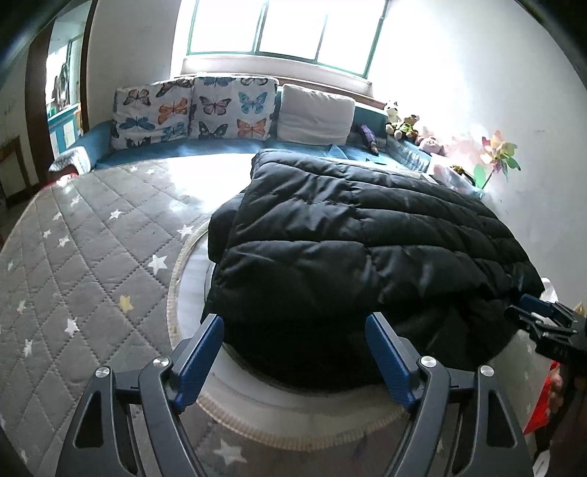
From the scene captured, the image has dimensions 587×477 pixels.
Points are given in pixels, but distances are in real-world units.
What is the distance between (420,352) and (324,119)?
172.3 cm

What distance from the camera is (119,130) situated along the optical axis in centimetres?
103.9

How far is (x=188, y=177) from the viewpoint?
0.361m

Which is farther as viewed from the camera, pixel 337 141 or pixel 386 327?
pixel 337 141

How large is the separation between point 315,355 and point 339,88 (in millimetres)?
2685

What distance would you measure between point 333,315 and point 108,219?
327mm

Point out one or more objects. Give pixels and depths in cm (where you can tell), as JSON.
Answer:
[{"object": "white pillow", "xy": [316, 116], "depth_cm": 144.5}, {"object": "pinwheel", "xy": [499, 158]}, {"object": "round white cushion", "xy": [294, 415], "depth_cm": 14.4}]

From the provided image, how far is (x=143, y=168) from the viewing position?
0.364 m

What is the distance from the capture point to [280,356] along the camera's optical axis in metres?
0.148

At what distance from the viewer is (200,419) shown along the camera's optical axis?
0.126 metres

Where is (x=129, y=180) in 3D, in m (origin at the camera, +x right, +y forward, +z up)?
(-0.302, 0.325, 0.138)

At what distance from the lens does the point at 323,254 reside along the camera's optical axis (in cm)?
15.1

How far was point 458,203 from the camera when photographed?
0.258 m

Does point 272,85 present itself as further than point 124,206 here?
Yes

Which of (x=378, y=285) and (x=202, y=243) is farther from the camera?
(x=202, y=243)

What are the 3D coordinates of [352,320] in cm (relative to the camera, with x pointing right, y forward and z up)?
(4.0, 14.4, -4.4)

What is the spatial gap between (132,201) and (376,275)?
13.89 inches

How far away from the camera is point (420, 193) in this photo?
0.236 metres
